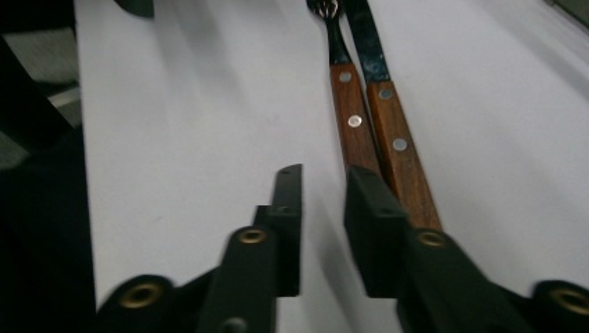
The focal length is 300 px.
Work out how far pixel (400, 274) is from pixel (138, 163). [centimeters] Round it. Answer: 14 cm
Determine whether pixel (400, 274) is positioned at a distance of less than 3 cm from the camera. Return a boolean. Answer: False
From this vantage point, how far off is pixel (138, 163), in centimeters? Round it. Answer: 15 cm
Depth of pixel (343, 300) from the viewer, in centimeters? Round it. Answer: 11 cm
